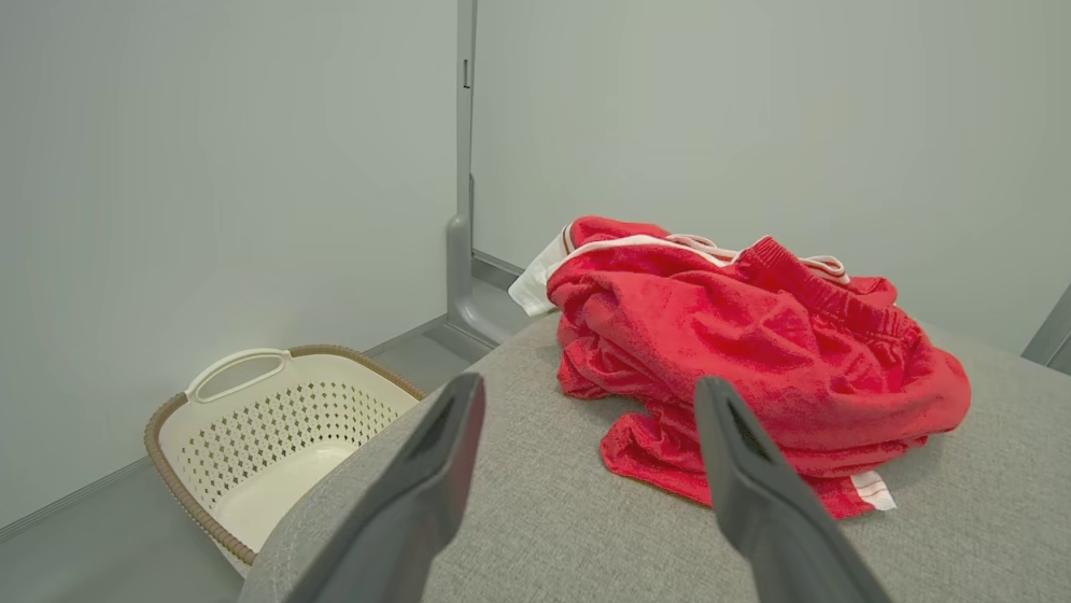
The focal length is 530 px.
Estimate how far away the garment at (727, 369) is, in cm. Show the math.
Real span ≈ 21.1 cm
Edge pixels: (563, 350), (969, 397)
Span in pixels = √((969 - 563)² + (397 - 350)²) = 409 px
Distance from the camera = focal length × real span / span in pixels = 530 × 21.1 / 409 = 27.3 cm
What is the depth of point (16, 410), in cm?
44.3
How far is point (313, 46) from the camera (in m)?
0.521
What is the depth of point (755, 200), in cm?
78.4
